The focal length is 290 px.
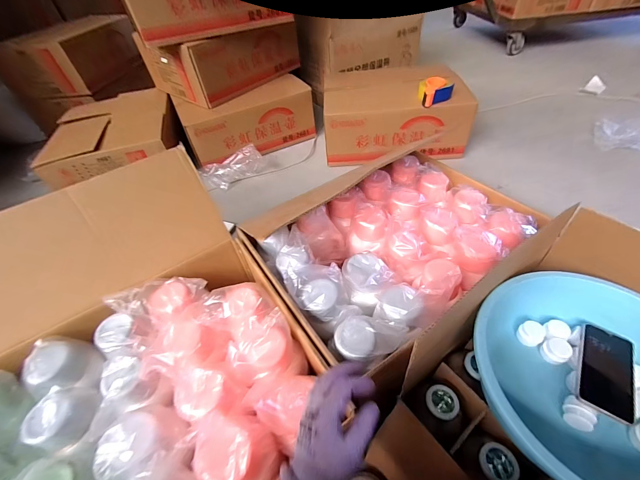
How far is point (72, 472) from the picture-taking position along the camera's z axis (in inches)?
17.62

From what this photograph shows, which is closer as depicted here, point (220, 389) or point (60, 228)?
point (220, 389)

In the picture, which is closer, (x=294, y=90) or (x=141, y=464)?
(x=141, y=464)

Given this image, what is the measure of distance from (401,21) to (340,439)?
6.568 feet

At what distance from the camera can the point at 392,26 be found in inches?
63.84

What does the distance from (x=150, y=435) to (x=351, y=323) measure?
0.389 metres

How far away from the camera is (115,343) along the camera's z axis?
1.946 feet

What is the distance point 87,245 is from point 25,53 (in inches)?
55.42

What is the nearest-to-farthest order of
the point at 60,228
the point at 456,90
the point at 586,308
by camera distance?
the point at 586,308, the point at 60,228, the point at 456,90

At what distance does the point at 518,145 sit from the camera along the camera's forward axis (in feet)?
4.390

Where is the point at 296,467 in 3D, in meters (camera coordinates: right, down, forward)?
(-0.024, 0.239, 0.305)

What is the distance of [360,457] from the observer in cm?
30.4

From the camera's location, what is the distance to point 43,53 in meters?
1.366

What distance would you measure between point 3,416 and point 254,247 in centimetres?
53.8

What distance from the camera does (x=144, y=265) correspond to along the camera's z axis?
2.867 feet

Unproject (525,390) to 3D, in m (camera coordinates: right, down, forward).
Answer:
(0.381, 0.279, 0.536)

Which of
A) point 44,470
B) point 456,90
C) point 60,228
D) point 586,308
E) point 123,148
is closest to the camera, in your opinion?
point 44,470

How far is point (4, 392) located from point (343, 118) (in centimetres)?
124.5

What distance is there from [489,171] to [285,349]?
1.216m

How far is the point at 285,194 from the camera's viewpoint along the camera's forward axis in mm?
1232

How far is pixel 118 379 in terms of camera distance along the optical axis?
529mm

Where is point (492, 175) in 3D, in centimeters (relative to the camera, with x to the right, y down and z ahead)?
(76.7, -28.9, 128.9)

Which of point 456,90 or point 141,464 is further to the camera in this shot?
point 456,90
